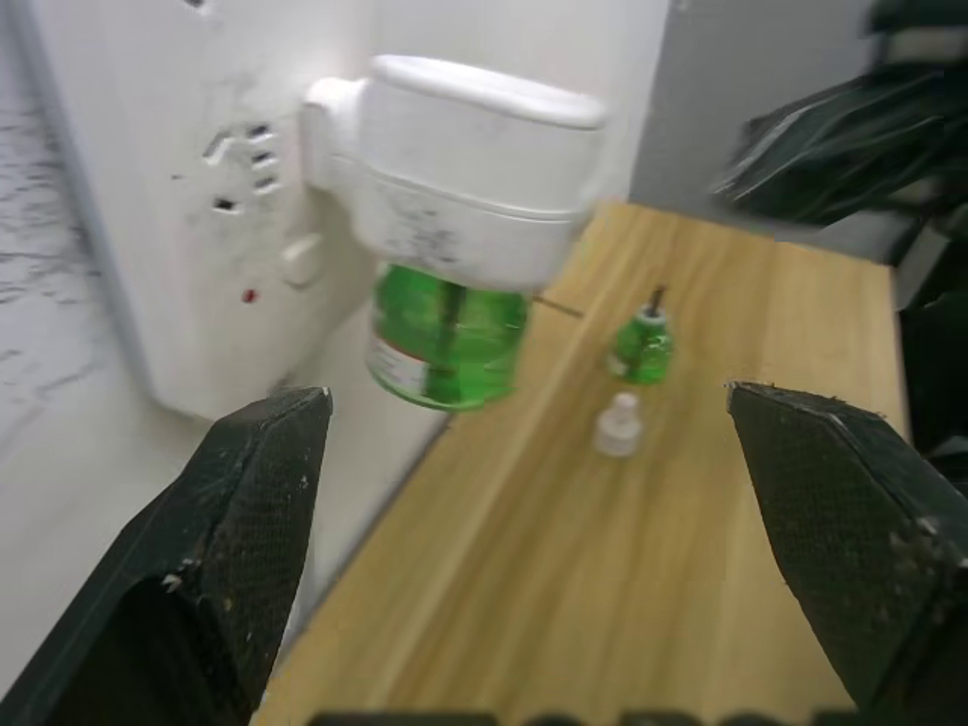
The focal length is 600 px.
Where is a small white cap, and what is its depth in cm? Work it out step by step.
Location: (620, 427)
Edge pixels: (615, 455), (625, 394)
Apparent span = sqrt((625 - 615)**2 + (455 - 394)**2) = 62 px
Real span ~ 3.9 cm
Depth = focal length * real span / apparent span = 600 * 3.9 / 62 = 37.7 cm
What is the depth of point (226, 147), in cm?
14.7
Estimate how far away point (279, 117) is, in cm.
15.9
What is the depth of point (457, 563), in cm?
32.0
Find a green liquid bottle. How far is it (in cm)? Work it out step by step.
Location: (640, 359)
Edge pixels: (617, 335), (670, 335)
Apparent span = 670 - 617 = 53 px
Real span ~ 3.6 cm
Depth = focal length * real span / apparent span = 600 * 3.6 / 53 = 40.8 cm
